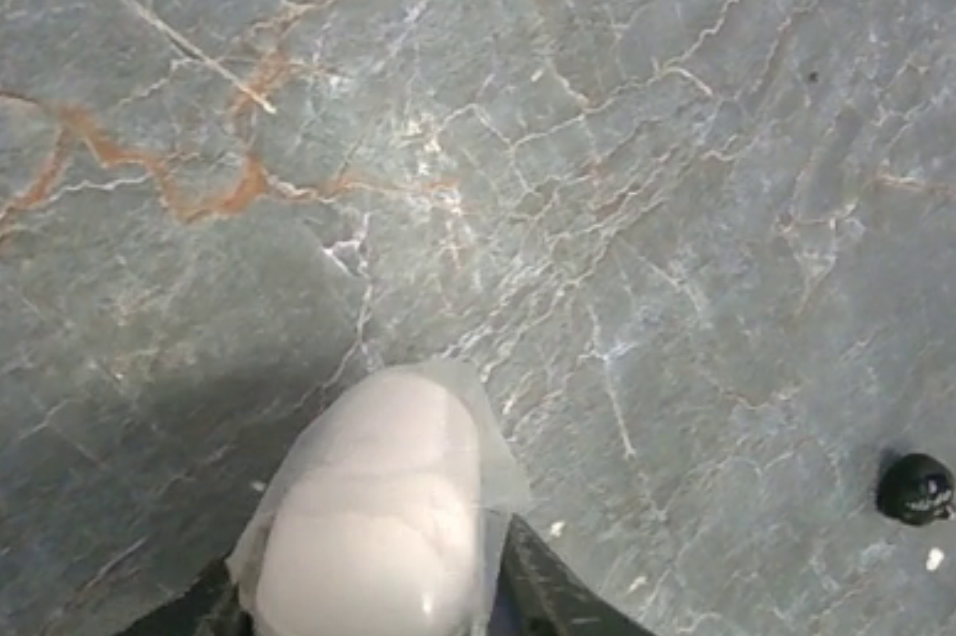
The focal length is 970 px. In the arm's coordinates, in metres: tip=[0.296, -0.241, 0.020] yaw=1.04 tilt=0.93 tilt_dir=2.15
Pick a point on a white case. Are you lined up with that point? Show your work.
White case: at (370, 501)
Where the gripper would land, going straight down: (347, 526)
Error right in the image ≈ -0.018 m, ignoring height (the point only appears right of the landing spot because of the viewpoint)
Error up in the image ≈ 0.011 m
Image right, in the arm's axes = (cos(yaw), sin(yaw)) = (cos(1.04), sin(1.04)) = (0.506, 0.862)
Image up, in the arm's axes = (-sin(yaw), cos(yaw)) = (-0.862, 0.506)
Move = error right × image right + error up × image up = -0.018 × (0.506, 0.862) + 0.011 × (-0.862, 0.506) = (-0.019, -0.010) m
Target = tip + move = (0.296, -0.241) + (-0.019, -0.010) = (0.277, -0.251) m
Length of the move = √((-0.019)² + (-0.010)²) = 0.021 m
Lined up (within 0.02 m)? 0.021 ≥ 0.02, so no
